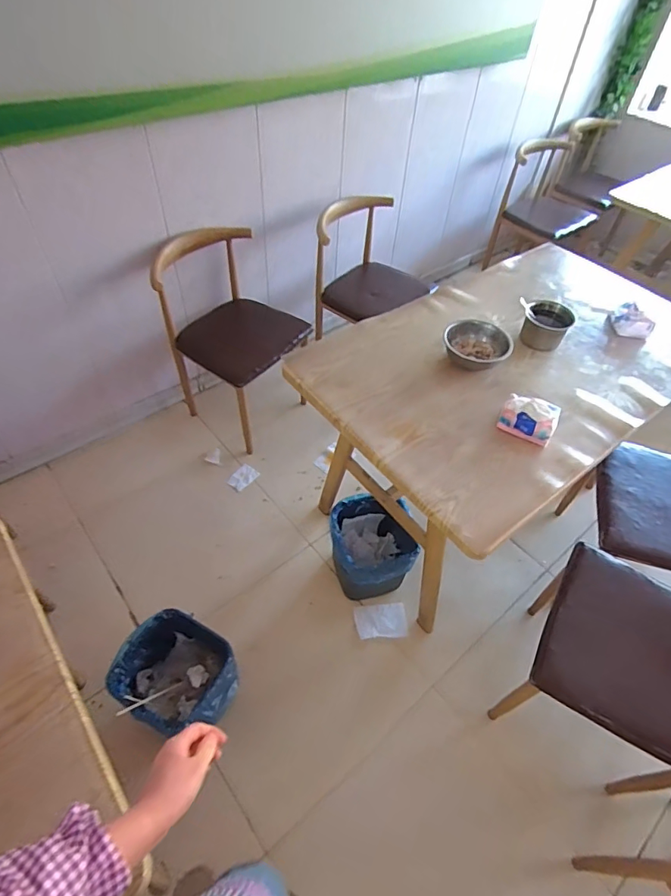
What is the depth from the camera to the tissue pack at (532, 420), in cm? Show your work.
Opposite edges: (502, 407), (556, 428)
True size parallel to the image plane ≈ 13.5 cm
Apparent size = √((556 - 502)² + (428 - 407)²) = 58 px
Focal length ≈ 480 px
Distance = focal length × true size / apparent size = 480 × 13.5 / 58 = 111.7 cm
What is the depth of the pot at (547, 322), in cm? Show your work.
Opposite edges: (522, 324), (574, 324)
True size parallel to the image plane ≈ 14.5 cm
Apparent size = 574 - 522 = 52 px
Distance = focal length × true size / apparent size = 480 × 14.5 / 52 = 133.8 cm
